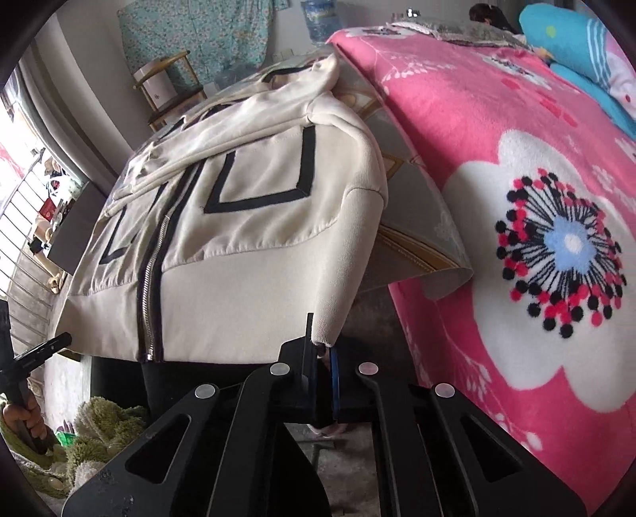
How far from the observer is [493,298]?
6.22 inches

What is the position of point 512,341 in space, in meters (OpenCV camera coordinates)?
(0.141, 0.059, 0.137)

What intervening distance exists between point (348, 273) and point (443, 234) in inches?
3.69

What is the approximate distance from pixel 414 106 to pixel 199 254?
1.018 feet

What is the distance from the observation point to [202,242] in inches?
8.25

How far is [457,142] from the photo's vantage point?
20.3cm

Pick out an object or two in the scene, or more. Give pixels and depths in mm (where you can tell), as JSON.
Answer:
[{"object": "pink floral blanket", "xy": [516, 199], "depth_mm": 149}, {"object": "blue pillow", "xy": [568, 59]}]

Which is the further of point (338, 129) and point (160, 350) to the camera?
point (338, 129)

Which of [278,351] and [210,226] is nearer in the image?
[278,351]

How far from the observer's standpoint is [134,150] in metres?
1.26

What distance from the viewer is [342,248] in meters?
0.12

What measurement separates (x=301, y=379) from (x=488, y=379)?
175 millimetres

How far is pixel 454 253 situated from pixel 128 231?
1.305 ft

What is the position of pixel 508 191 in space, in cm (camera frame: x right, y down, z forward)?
(15.4, -5.9, 15.5)

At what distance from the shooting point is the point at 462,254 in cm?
16.0

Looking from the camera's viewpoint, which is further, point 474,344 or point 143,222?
point 143,222

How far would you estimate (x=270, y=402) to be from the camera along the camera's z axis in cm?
6.4

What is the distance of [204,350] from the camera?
6.65 inches
